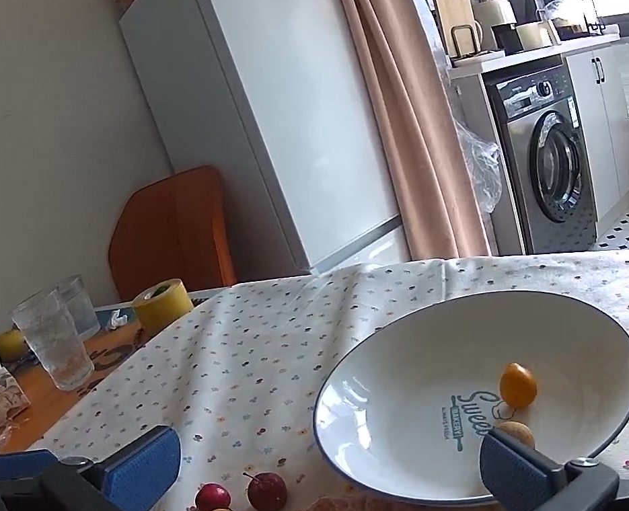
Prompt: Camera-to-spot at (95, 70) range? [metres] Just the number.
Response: 1.35

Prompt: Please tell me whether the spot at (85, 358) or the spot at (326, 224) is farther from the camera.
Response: spot at (326, 224)

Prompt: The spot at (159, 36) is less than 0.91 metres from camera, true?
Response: No

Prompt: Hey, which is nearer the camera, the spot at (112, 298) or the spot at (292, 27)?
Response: spot at (292, 27)

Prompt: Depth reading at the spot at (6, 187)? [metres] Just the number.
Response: 1.22

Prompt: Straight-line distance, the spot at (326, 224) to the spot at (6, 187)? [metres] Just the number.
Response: 0.91

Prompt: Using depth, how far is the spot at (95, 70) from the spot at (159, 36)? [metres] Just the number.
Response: 0.28

